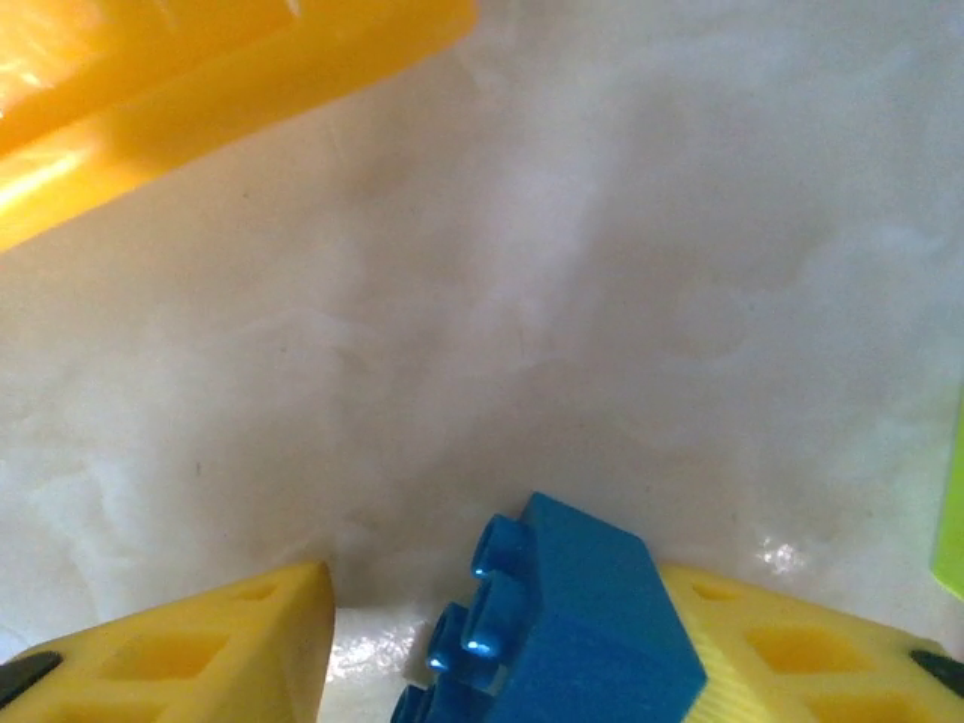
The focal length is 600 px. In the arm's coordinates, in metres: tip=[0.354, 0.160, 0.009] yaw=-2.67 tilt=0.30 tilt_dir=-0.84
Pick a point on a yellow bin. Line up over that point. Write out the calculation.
Yellow bin: pixel (196, 89)
Where the gripper would land: (486, 591)
Offset right in the picture ≈ -0.025 m
Offset up in the picture ≈ 0.066 m
Picture right, in the arm's axes = (cos(yaw), sin(yaw)) = (cos(-2.67), sin(-2.67)) = (-0.891, -0.454)
Picture up, in the arm's axes = (-sin(yaw), cos(yaw)) = (0.454, -0.891)
Move = offset right × picture right + offset up × picture up = -0.025 × (-0.891, -0.454) + 0.066 × (0.454, -0.891) = (0.052, -0.047) m
Goal = tip + move = (0.354, 0.160) + (0.052, -0.047) = (0.406, 0.113) m
Distance to move = √(0.052² + (-0.047)²) = 0.070 m
Lined up before the move (within 0.02 m)? 0.070 ≥ 0.02, so no
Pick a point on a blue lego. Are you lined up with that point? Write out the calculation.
Blue lego: pixel (588, 618)
Where the gripper would land: (486, 591)
Offset right in the picture ≈ 0.012 m
Offset up in the picture ≈ 0.015 m (as if seen from straight overhead; perspective puts the point's pixel below the landing spot)
Picture right, in the arm's axes = (cos(yaw), sin(yaw)) = (cos(-2.67), sin(-2.67)) = (-0.891, -0.454)
Picture up, in the arm's axes = (-sin(yaw), cos(yaw)) = (0.454, -0.891)
Move = offset right × picture right + offset up × picture up = 0.012 × (-0.891, -0.454) + 0.015 × (0.454, -0.891) = (-0.004, -0.019) m
Goal = tip + move = (0.354, 0.160) + (-0.004, -0.019) = (0.350, 0.141) m
Distance to move = √((-0.004)² + (-0.019)²) = 0.019 m
Lined up (within 0.02 m)? 0.019 < 0.02, so yes
